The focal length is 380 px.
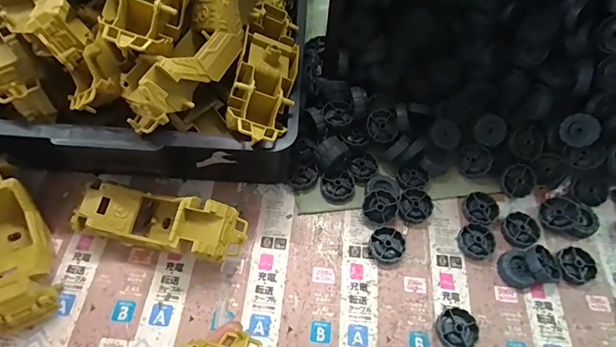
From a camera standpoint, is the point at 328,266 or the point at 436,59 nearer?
the point at 328,266

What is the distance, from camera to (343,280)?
1.301ft

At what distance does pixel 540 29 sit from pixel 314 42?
0.930 feet

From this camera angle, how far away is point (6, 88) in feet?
1.104

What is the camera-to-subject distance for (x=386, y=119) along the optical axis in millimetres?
453

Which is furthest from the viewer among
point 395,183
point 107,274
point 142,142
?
point 395,183

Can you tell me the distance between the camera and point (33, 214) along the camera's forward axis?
37.9 cm

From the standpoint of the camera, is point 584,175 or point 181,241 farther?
point 584,175

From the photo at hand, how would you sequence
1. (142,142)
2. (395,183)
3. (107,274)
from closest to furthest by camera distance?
(142,142) → (107,274) → (395,183)

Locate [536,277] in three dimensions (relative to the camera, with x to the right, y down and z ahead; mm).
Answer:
(236, 107, 393)

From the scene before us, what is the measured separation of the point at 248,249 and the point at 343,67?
24.4 cm

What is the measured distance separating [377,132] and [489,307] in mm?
222

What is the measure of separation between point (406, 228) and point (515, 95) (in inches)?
8.47

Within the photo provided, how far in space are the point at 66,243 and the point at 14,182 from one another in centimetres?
7.8

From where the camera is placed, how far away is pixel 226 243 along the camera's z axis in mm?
364

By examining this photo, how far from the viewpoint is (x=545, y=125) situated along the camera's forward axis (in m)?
0.455

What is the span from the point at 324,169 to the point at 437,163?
13.5 centimetres

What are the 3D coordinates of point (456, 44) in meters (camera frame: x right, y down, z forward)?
(0.183, -0.158, 0.470)

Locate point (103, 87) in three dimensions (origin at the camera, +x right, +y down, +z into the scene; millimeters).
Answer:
(-180, -76, 335)

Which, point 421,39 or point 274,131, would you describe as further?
point 421,39

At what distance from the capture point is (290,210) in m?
0.433

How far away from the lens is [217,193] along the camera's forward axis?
0.440 m

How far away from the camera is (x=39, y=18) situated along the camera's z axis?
0.303m
